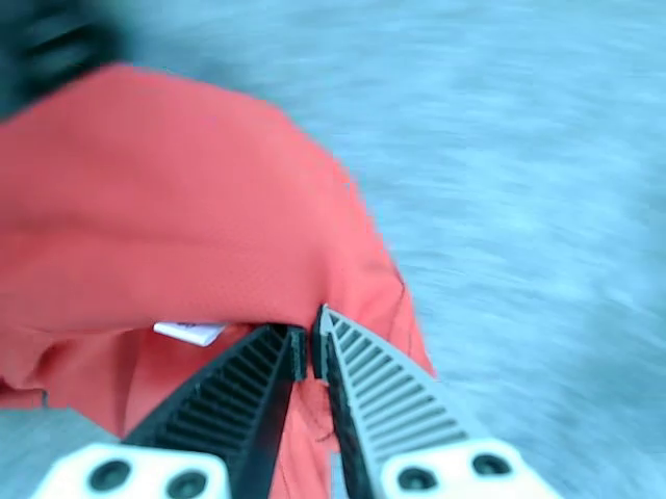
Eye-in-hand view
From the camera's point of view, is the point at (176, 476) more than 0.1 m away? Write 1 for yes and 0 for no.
0

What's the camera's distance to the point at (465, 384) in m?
0.23

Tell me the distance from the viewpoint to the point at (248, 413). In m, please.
0.09

